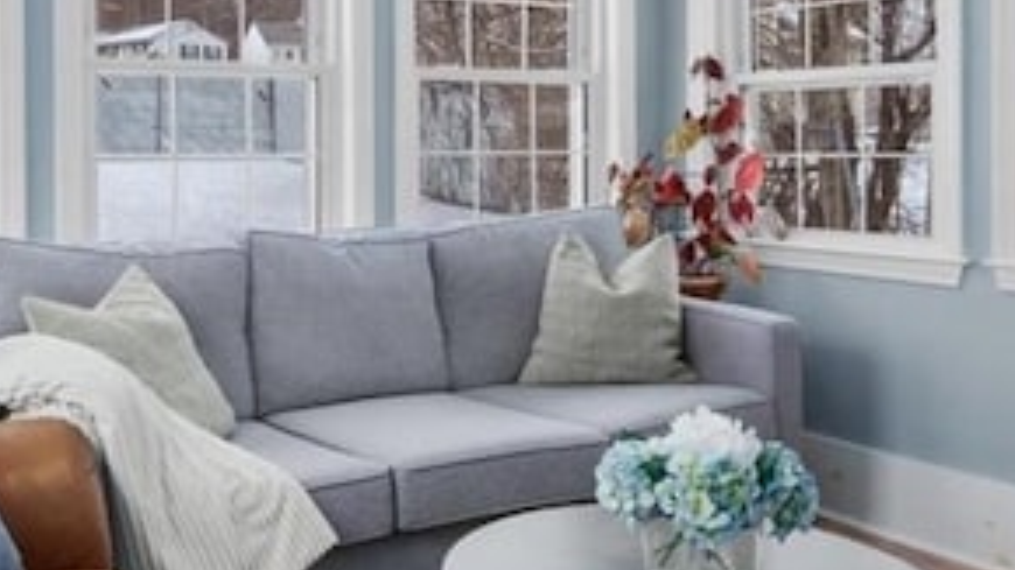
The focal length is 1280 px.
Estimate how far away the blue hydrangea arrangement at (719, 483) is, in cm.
201.8
